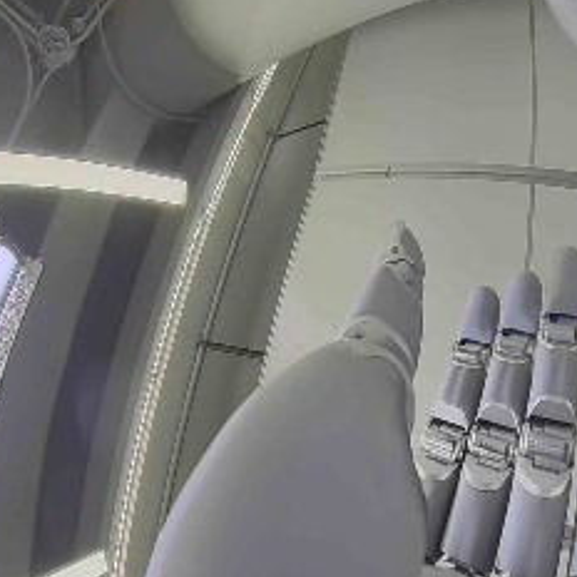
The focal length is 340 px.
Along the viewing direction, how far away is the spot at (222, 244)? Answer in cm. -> Roughly 184.2 centimetres
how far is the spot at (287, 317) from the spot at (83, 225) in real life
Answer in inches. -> Roughly 38.4 inches
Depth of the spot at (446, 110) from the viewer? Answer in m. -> Roughly 1.027 metres
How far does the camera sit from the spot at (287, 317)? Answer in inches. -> Roughly 45.7 inches
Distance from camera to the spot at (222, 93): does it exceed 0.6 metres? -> Yes
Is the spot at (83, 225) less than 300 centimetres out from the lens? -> Yes
